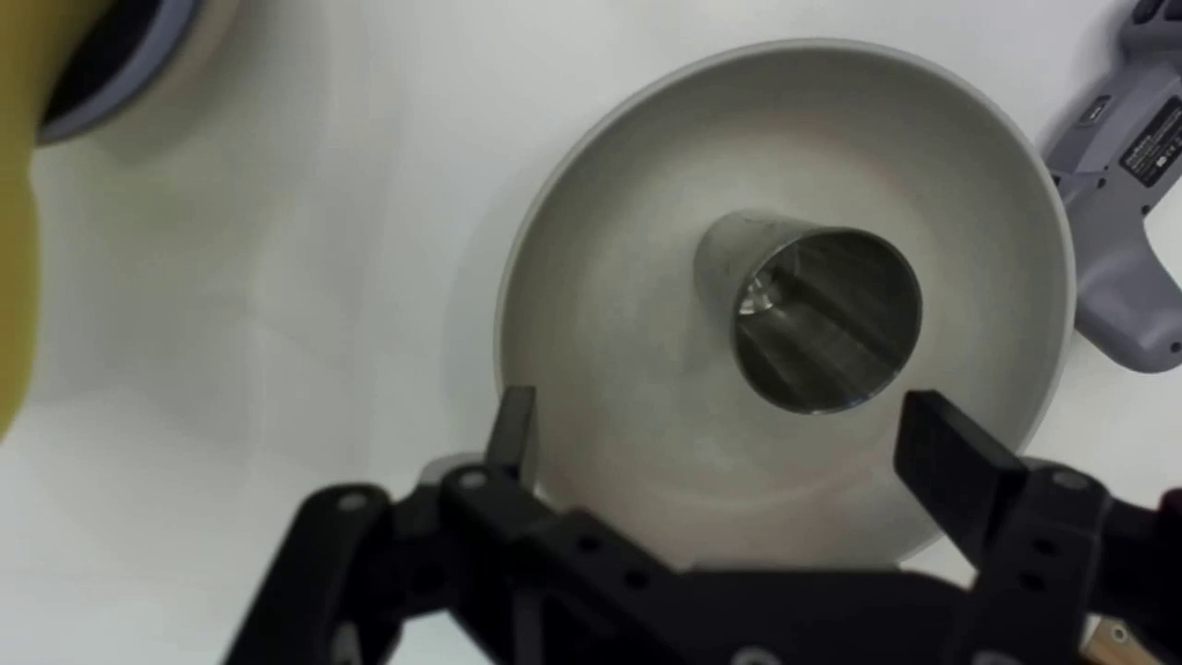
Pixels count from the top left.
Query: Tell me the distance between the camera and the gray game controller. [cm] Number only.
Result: 25.8
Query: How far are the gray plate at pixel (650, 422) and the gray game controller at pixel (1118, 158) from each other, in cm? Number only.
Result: 20.8
